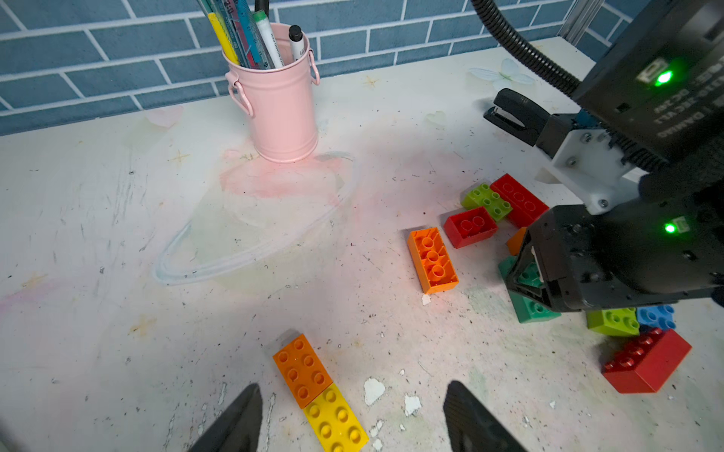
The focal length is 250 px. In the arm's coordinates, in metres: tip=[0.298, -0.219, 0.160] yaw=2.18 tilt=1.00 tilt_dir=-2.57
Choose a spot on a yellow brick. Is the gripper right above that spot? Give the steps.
Yellow brick: at (336, 423)
Spot straight below the gripper: (343, 393)
Error right in the image ~ -0.005 m
Error up in the image ~ -0.020 m
Image right, in the arm's axes = (cos(yaw), sin(yaw)) = (cos(2.18), sin(2.18)) = (-0.572, 0.820)
Image up, in the arm's axes = (-sin(yaw), cos(yaw)) = (-0.820, -0.572)
Move = error right * image right + error up * image up = -0.005 * (-0.572, 0.820) + (-0.020) * (-0.820, -0.572) = (0.019, 0.007) m
Goal = tip + move = (0.298, -0.219) + (0.019, 0.007) = (0.317, -0.212) m
Length of the move = sqrt(0.019**2 + 0.007**2) = 0.02025 m
Lined up (within 0.02 m)? 0.02025 >= 0.02, so no
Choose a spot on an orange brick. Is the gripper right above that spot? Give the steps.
Orange brick: at (301, 368)
Spot straight below the gripper: (343, 393)
Error right in the image ~ -0.037 m
Error up in the image ~ 0.019 m
Image right, in the arm's axes = (cos(yaw), sin(yaw)) = (cos(2.18), sin(2.18)) = (-0.572, 0.820)
Image up, in the arm's axes = (-sin(yaw), cos(yaw)) = (-0.820, -0.572)
Move = error right * image right + error up * image up = -0.037 * (-0.572, 0.820) + 0.019 * (-0.820, -0.572) = (0.006, -0.041) m
Goal = tip + move = (0.298, -0.219) + (0.006, -0.041) = (0.304, -0.260) m
Length of the move = sqrt(0.006**2 + (-0.041)**2) = 0.041 m
Lined up (within 0.02 m)? 0.041 >= 0.02, so no
